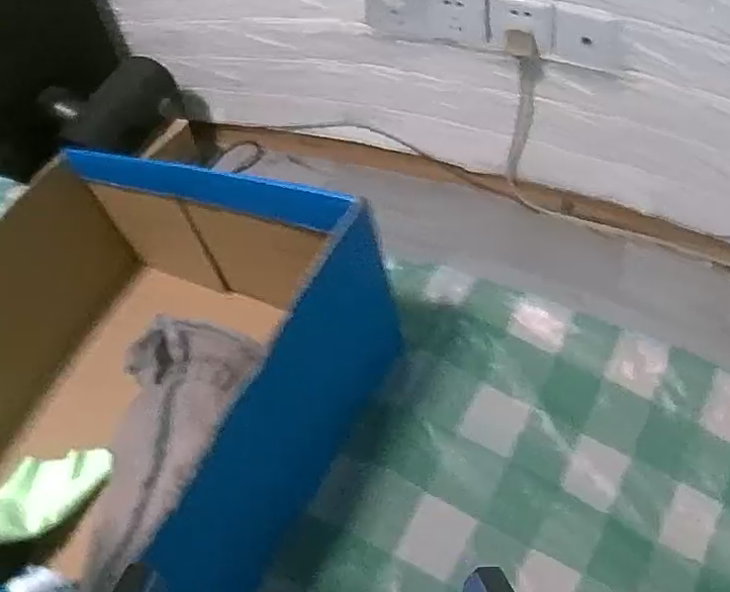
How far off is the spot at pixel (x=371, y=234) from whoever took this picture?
10.8 inches
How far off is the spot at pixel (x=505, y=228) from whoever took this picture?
36.3 inches
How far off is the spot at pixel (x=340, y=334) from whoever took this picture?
10.6 inches
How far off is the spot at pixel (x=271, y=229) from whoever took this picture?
12.3 inches
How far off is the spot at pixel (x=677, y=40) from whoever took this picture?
25.2 inches
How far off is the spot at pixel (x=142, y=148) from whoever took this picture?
39.4 inches
